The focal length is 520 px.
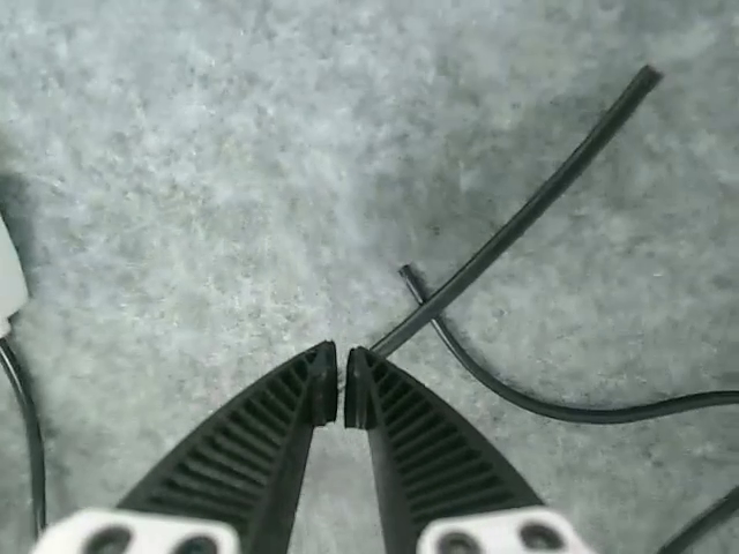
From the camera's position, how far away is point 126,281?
169 mm

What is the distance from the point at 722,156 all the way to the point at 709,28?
0.035 meters

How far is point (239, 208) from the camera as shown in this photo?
16.1 cm

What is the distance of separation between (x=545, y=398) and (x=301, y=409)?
0.094 meters

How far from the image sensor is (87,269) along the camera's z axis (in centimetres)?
16.9

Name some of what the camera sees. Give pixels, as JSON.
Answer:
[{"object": "straight black cord", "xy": [525, 218]}, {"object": "curved cord", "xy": [542, 406]}]

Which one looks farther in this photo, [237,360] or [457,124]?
[237,360]

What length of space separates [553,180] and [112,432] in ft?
0.552

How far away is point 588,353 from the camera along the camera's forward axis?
0.164 metres

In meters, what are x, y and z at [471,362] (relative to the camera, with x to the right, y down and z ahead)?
(0.029, 0.027, 0.165)

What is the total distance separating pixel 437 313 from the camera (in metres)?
0.163

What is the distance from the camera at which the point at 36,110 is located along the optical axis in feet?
0.518

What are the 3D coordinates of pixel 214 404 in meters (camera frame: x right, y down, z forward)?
(-0.056, 0.043, 0.177)

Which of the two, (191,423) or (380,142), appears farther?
(191,423)

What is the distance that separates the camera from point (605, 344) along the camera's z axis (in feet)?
0.535

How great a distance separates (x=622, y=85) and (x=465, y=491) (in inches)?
4.70

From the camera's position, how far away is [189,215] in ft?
0.532
